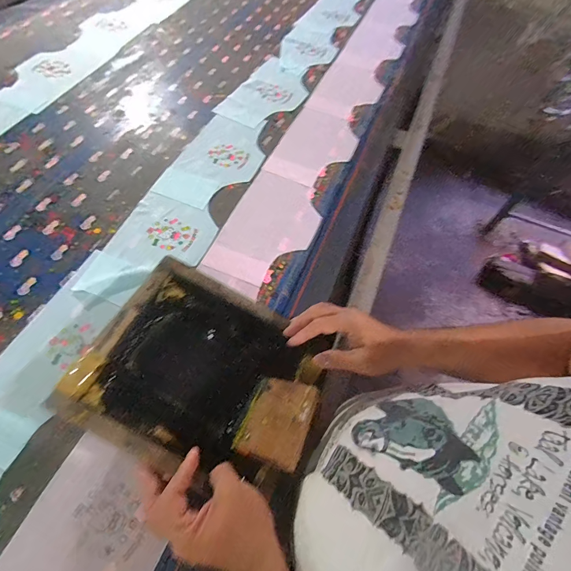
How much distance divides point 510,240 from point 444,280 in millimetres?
561

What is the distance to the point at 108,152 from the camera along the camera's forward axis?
28.86 inches

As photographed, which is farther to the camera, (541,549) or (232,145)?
(232,145)

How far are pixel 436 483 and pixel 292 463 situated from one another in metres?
0.16

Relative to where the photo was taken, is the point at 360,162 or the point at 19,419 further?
the point at 360,162

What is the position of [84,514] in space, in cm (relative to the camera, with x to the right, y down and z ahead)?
(-25.0, 28.5, 41.0)

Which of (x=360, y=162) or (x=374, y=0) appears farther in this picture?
(x=374, y=0)

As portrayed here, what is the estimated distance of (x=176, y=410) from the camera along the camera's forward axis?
1.500ft

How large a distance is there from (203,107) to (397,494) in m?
0.89

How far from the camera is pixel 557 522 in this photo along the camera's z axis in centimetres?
20.1

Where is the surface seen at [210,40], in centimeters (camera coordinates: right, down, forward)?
(-23.5, -76.3, 102.5)

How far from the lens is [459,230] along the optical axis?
6.738 ft

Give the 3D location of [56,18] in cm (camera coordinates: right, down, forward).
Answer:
(-70.7, -82.5, 102.0)

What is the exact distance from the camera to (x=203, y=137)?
30.61 inches

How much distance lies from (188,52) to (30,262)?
0.76 m

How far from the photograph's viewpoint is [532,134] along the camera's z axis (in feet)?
6.97

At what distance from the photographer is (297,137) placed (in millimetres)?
794

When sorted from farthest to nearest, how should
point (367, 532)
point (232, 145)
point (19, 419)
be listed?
point (232, 145) > point (19, 419) > point (367, 532)

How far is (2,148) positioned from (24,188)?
136 millimetres

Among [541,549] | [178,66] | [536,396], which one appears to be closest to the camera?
[541,549]

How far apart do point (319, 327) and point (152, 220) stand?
0.41 meters

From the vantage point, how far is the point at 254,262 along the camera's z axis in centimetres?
61.1

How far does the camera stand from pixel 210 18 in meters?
1.09
